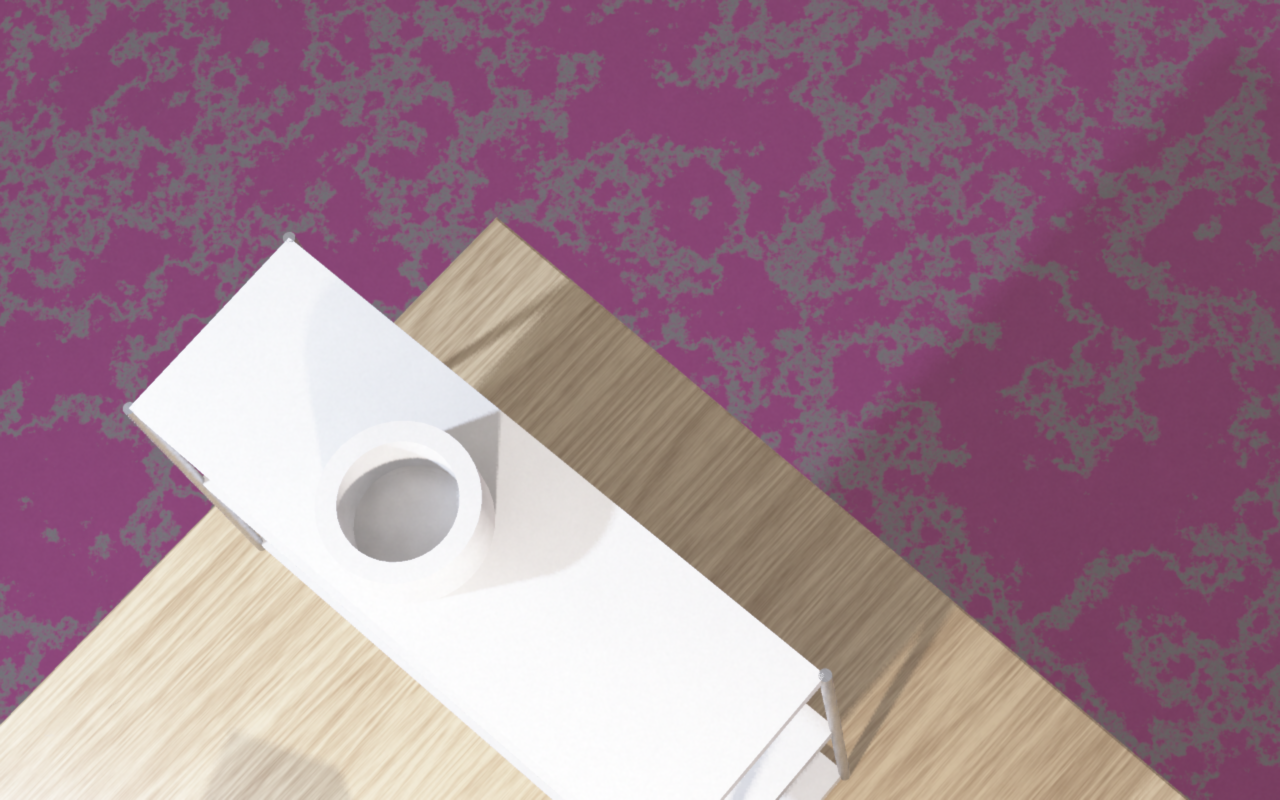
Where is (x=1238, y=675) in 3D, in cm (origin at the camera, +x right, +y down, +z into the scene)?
(65.8, 30.3, 269.5)

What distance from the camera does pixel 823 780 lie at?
5.763ft

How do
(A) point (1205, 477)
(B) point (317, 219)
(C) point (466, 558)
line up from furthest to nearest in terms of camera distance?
1. (B) point (317, 219)
2. (A) point (1205, 477)
3. (C) point (466, 558)

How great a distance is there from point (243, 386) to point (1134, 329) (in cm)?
152.0

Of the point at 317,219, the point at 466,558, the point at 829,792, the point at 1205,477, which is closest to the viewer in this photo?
the point at 466,558

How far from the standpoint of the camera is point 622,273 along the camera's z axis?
2934 mm

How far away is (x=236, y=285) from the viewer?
2987 mm

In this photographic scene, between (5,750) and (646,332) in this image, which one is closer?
(5,750)

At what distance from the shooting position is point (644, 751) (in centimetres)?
145.8

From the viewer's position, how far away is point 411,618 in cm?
150.1

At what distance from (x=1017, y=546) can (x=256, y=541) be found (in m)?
1.17

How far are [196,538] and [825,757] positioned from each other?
51.3cm

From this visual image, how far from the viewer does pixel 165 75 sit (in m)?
3.09

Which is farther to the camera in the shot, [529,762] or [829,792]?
[829,792]

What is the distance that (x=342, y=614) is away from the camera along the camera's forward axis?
1.84 meters

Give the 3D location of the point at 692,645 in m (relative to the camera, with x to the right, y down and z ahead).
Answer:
(0.032, 0.148, 1.475)

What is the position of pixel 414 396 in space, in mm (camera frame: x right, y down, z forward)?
(-142, -2, 1548)

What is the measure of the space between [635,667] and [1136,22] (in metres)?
1.72

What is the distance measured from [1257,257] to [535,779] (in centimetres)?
140.3

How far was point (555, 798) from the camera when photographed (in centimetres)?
177.4

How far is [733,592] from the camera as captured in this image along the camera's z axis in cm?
182.2

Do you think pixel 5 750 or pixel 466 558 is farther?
pixel 5 750

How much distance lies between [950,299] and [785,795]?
1218mm
